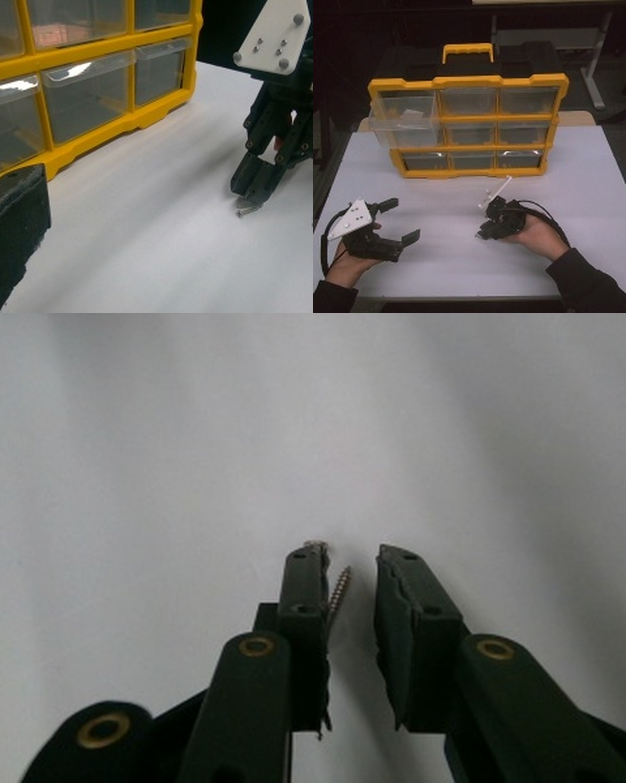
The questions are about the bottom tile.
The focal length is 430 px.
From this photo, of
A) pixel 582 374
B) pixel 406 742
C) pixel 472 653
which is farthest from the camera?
pixel 582 374

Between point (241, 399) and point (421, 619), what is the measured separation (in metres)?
0.102

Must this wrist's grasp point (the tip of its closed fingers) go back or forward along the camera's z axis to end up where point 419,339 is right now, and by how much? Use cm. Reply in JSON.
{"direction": "forward", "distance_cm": 2.5}

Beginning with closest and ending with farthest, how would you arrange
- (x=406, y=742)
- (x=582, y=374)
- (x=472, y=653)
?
(x=472, y=653), (x=406, y=742), (x=582, y=374)

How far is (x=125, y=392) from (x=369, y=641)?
117mm

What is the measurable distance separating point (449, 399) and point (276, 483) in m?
0.058

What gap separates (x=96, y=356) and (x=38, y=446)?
0.039 meters

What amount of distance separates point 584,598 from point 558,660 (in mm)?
18

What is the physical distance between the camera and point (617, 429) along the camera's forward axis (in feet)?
0.394

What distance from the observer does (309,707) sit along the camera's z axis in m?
0.070

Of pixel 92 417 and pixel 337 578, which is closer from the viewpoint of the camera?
pixel 337 578

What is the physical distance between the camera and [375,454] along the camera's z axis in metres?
0.128

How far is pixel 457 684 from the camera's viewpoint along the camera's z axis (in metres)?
0.067

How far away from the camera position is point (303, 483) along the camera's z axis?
0.420ft

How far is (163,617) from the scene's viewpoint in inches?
4.82

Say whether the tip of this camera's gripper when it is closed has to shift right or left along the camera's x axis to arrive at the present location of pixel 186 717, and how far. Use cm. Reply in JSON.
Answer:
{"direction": "left", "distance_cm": 2.6}

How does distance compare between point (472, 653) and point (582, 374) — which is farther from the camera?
point (582, 374)

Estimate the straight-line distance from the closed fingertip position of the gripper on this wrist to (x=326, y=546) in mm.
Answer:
11

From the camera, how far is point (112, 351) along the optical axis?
6.00 inches

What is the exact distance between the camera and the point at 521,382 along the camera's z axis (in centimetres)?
12.8

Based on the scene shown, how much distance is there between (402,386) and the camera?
0.133 metres

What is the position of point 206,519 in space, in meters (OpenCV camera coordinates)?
(-0.032, -0.009, 0.129)

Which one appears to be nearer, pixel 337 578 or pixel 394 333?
pixel 337 578

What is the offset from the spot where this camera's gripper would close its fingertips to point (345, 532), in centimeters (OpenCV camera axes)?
(0.2, -1.1, 1.0)

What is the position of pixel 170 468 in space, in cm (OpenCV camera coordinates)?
(-4.5, -2.5, 13.6)

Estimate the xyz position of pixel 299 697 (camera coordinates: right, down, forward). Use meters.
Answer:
(-0.002, 0.025, 0.070)

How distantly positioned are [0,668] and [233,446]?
9.7 cm
